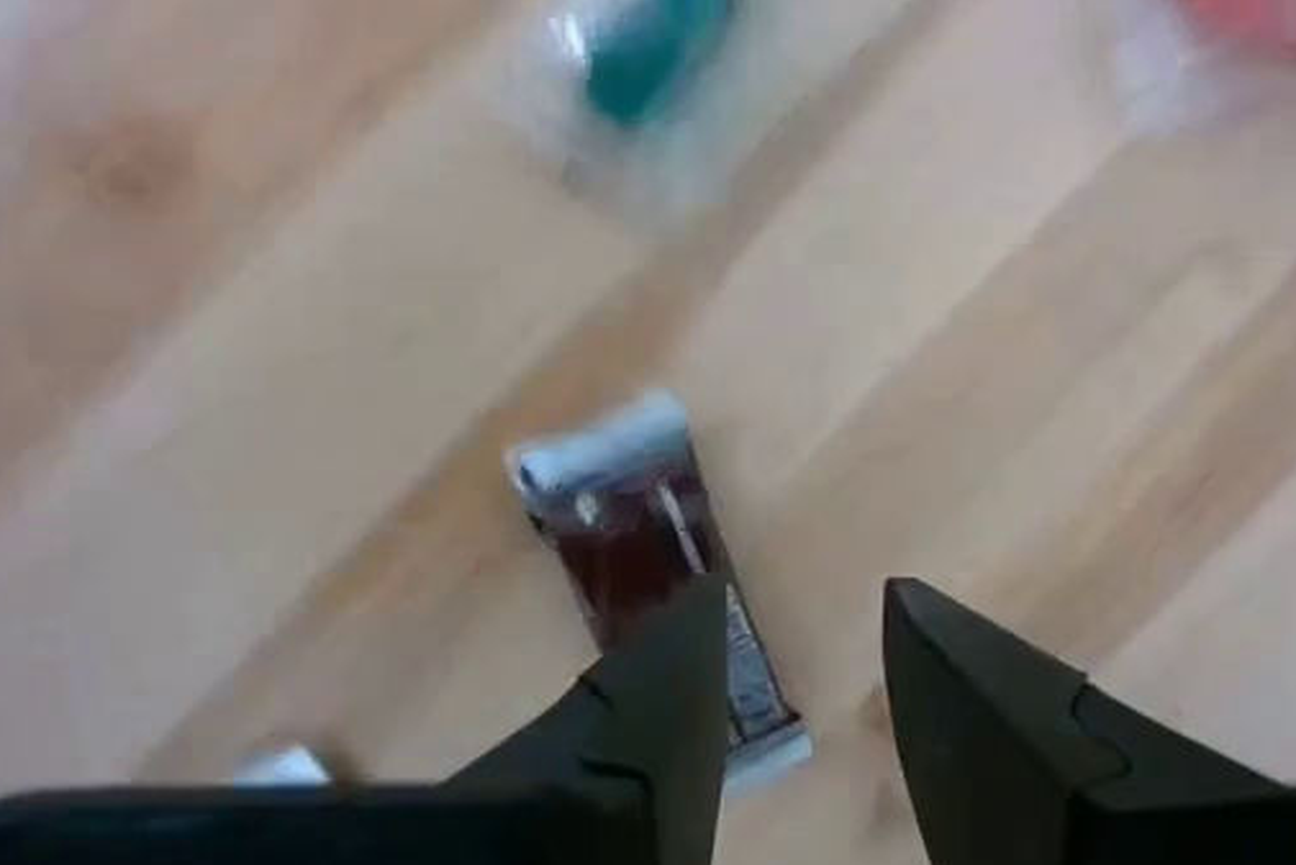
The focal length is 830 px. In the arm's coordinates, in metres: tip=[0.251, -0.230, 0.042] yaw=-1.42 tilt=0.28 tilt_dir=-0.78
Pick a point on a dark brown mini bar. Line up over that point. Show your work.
Dark brown mini bar: at (650, 553)
Going straight down, the gripper lands at: (733, 526)
Gap right in the picture ≈ -0.016 m
Gap up in the picture ≈ -0.002 m
Picture right, in the arm's axes = (cos(yaw), sin(yaw)) = (cos(-1.42), sin(-1.42)) = (0.150, -0.989)
Picture up, in the arm's axes = (-sin(yaw), cos(yaw)) = (0.989, 0.150)
Move = gap right × picture right + gap up × picture up = -0.016 × (0.150, -0.989) + (-0.002) × (0.989, 0.150) = (-0.004, 0.016) m
Goal = tip + move = (0.251, -0.230) + (-0.004, 0.016) = (0.247, -0.214) m
Length of the move = √((-0.004)² + 0.016²) = 0.016 m
Lined up before the move (within 0.02 m)? 0.016 < 0.02, so yes
